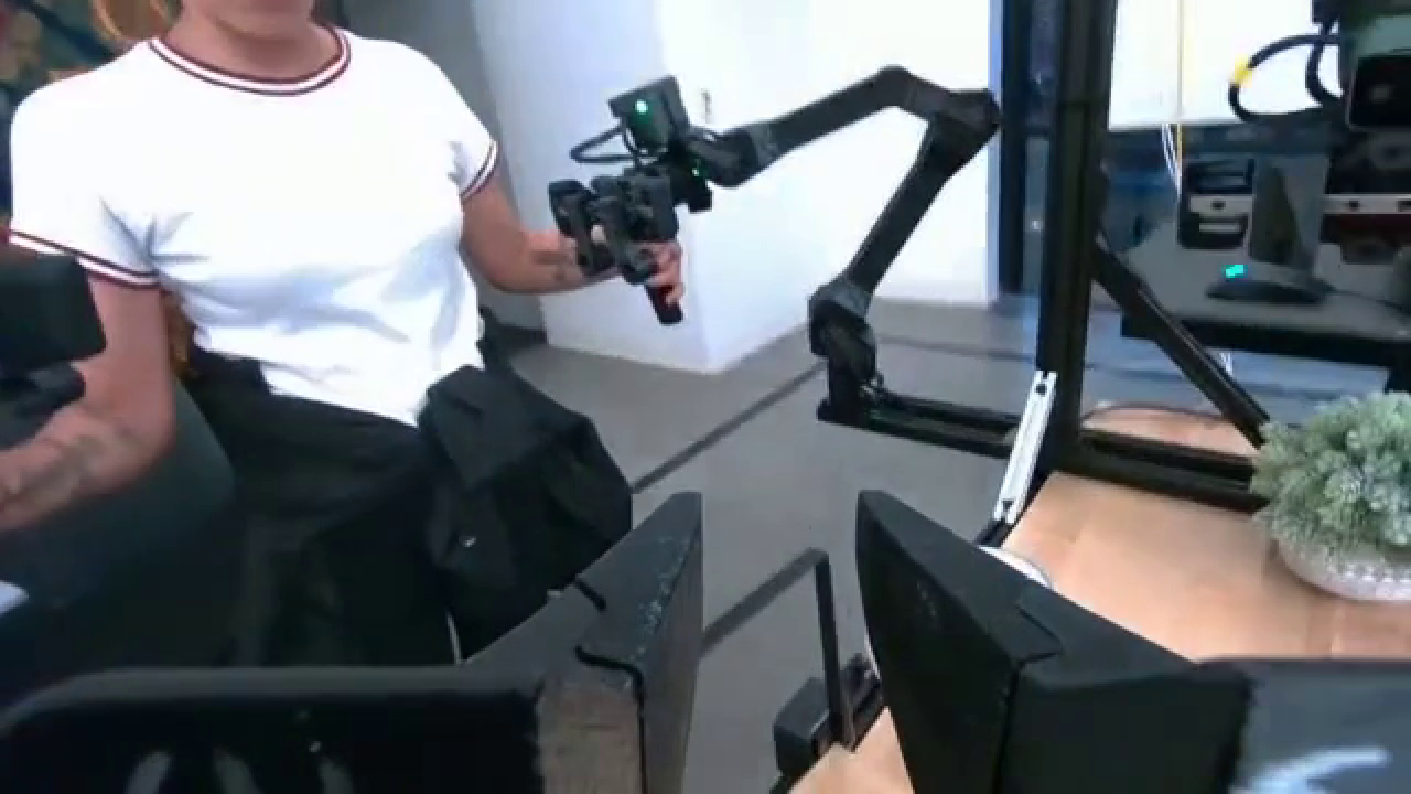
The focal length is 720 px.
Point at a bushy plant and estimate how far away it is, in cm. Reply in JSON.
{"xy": [1330, 462], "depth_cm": 48.7}
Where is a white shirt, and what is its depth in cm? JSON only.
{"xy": [261, 195], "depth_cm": 61.3}
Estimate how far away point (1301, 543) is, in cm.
50.3
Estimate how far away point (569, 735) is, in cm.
4.0
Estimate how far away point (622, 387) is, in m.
3.464
